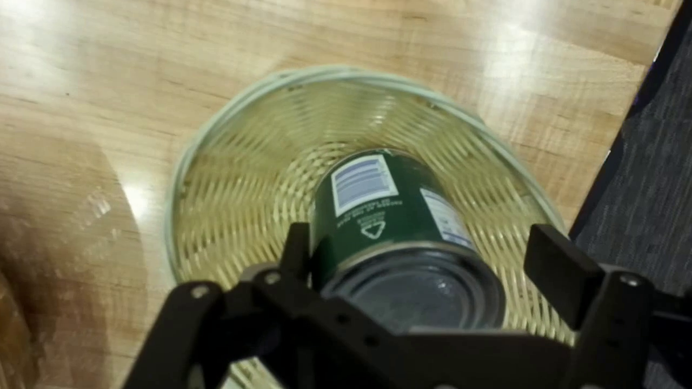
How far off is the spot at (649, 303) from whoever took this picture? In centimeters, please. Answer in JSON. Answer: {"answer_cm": 10.4}
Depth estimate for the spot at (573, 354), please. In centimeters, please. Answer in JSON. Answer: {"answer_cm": 7.8}
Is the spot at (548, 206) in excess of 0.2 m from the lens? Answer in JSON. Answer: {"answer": false}
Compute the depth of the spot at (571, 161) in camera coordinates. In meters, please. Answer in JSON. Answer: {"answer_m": 0.219}
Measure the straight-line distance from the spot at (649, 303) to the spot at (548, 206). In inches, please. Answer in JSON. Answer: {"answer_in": 2.6}
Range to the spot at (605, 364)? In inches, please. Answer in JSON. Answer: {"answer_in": 3.0}
